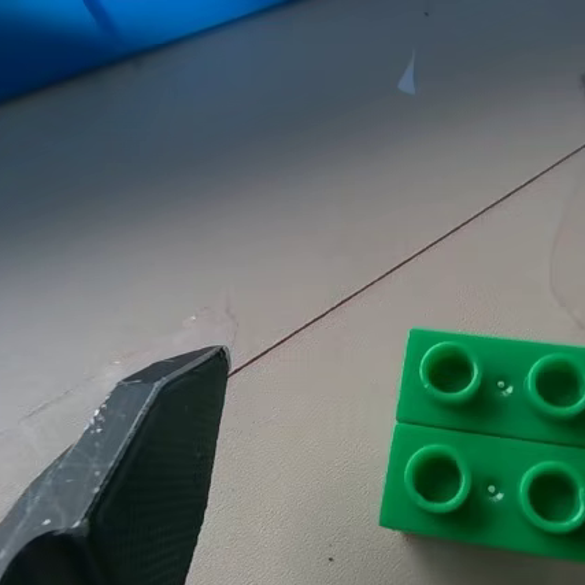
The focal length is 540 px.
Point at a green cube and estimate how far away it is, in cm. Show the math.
Location: (495, 492)
Opposite edges: (490, 545), (506, 437)
Apparent size = sqrt((506 - 490)**2 + (545 - 437)**2) = 109 px
True size ~ 1.7 cm
Depth = focal length * true size / apparent size = 540 * 1.7 / 109 = 8.4 cm
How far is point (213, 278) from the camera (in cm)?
14.5
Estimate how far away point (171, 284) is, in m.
0.15
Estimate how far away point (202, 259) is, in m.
0.15
